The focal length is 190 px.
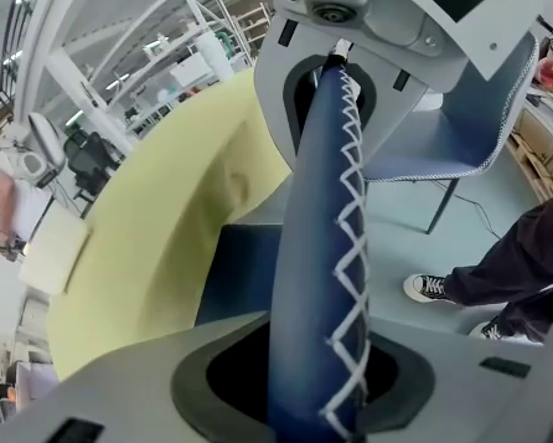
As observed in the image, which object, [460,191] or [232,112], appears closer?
[232,112]

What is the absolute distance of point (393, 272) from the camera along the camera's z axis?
29.17 inches

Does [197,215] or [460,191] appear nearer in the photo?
[197,215]

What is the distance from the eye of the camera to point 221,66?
0.656m

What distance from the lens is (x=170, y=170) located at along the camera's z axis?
0.358 m

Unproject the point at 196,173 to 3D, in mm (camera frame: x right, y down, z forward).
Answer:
(-132, -79, 294)

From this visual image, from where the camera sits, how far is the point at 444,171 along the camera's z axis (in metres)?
0.414

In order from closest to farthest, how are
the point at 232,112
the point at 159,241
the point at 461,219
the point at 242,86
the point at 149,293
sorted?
the point at 149,293 < the point at 159,241 < the point at 232,112 < the point at 242,86 < the point at 461,219

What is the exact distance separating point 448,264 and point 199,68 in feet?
7.706

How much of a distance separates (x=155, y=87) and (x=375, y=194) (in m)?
2.489

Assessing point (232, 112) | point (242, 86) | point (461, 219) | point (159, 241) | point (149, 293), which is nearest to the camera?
point (149, 293)

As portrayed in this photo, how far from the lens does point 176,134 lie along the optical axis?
0.509m

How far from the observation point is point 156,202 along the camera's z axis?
0.305m

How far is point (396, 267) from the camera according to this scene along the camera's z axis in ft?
2.443

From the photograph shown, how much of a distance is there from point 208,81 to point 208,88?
1.179 metres

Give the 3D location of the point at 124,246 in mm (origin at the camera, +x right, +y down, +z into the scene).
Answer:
(-264, 43, 282)

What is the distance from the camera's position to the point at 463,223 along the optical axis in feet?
2.181

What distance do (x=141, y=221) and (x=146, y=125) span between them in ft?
10.763

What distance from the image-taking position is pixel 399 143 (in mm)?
544

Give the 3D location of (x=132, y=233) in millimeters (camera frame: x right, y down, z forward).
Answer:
(-253, 22, 290)

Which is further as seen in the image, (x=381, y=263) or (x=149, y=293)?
(x=381, y=263)

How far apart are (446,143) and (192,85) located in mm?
2066

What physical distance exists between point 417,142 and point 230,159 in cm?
62.0
